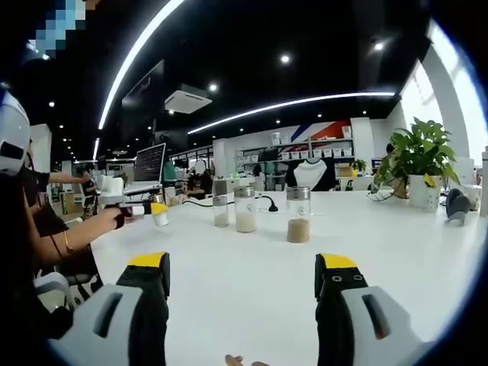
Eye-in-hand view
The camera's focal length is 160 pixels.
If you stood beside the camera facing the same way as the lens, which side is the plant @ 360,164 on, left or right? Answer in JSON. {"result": "right"}
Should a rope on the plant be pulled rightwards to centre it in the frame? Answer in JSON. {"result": "no"}
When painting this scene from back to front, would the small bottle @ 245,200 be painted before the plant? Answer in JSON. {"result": "no"}
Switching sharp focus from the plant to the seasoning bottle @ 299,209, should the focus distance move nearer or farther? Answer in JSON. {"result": "nearer"}
